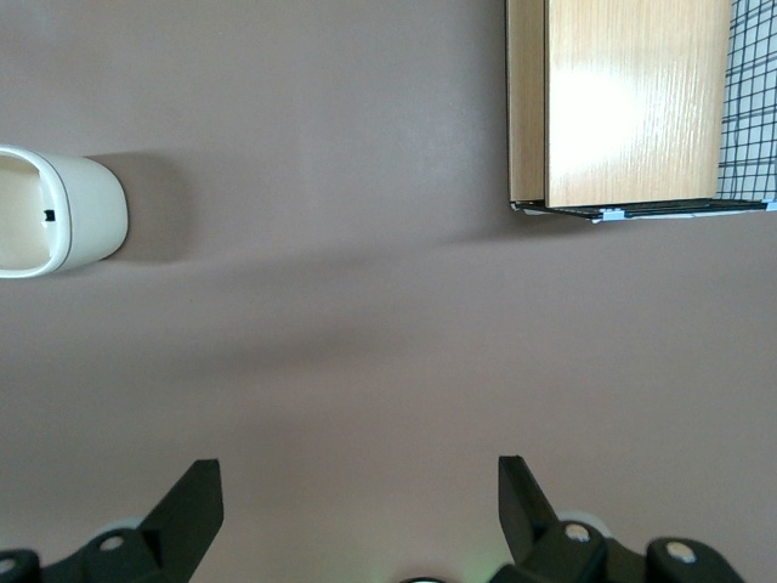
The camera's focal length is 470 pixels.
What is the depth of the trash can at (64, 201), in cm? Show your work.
Actual size ≈ 11.7 cm
Endpoints: (64, 157), (64, 269)
Size in pixels = 269 − 157 = 112 px
Distance = focal length × actual size ÷ size in pixels = 470 × 11.7 ÷ 112 = 49.1 cm
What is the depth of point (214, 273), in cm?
60.4
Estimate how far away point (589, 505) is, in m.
0.667
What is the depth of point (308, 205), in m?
0.586
